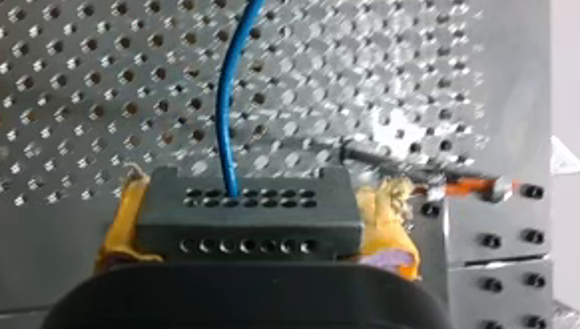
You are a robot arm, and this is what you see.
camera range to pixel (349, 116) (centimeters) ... 39
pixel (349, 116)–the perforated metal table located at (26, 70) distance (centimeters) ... 20
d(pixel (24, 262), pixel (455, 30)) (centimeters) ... 31
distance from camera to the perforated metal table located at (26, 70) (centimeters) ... 35
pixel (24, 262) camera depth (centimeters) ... 36
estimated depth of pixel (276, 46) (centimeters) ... 37
